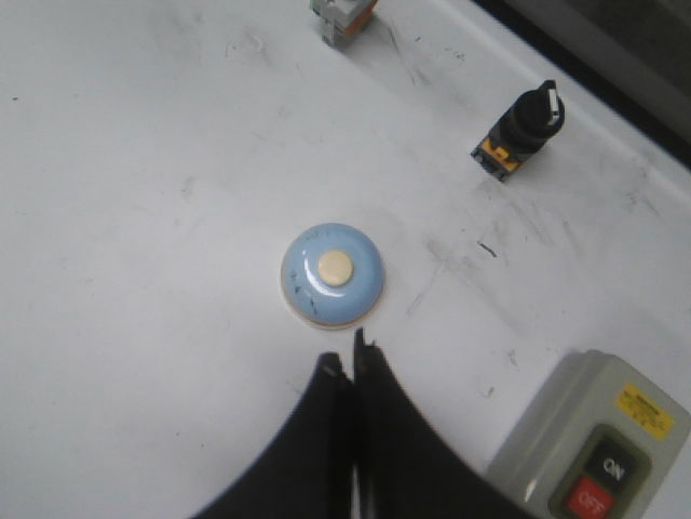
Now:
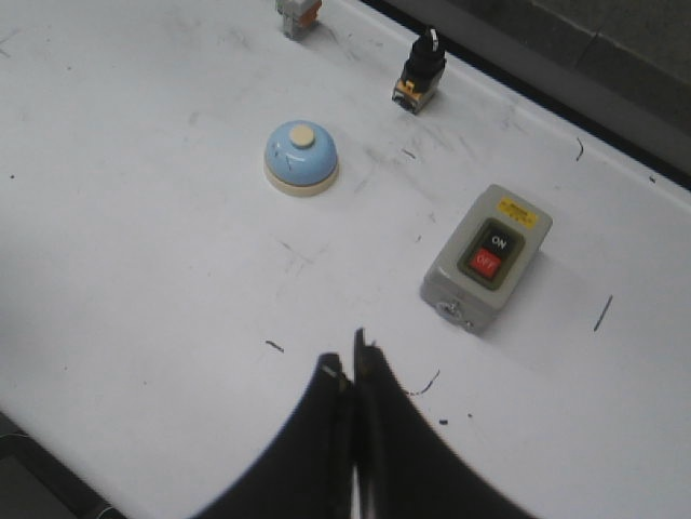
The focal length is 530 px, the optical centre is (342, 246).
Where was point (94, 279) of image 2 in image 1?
[50, 449]
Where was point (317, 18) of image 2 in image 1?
[372, 12]
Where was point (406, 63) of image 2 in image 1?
[501, 120]
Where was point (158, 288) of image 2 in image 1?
[133, 463]
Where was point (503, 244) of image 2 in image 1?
[620, 473]
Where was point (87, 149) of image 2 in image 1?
[38, 241]
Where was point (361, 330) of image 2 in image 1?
out of view
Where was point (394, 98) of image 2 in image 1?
[474, 154]
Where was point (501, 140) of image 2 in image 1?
[624, 227]
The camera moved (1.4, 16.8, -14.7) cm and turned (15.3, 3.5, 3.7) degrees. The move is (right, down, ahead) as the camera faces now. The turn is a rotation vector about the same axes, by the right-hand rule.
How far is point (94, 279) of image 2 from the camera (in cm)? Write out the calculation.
Match in image 1: (50, 449)
Lens distortion: small
Corrected for the turn = (50, 449) rotated by (-15.3, -3.5, -3.7) degrees = (-26, 673)
Parallax in y = 673 - 279 = 394 px
Pixels from centre = 673 - 246 = 427 px
Depth = (focal length * move down - pixels from centre * move ahead) / parallax = (530 * 16.8 - 427 * (-14.7)) / 394 = (8904 - (-6276.9)) / 394 = 15180.9 / 394 = 38.5 cm
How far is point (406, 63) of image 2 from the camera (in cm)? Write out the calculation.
Match in image 1: (501, 120)
Lens distortion: small
Corrected for the turn = (501, 120) rotated by (-15.3, -3.5, -3.7) degrees = (459, 256)
Parallax in y = 256 - 63 = 193 px
Pixels from centre = 256 - 246 = 10 px
Depth = (focal length * move down - pixels from centre * move ahead) / parallax = (530 * 16.8 - 10 * (-14.7)) / 193 = (8904 - (-147)) / 193 = 9051 / 193 = 46.9 cm
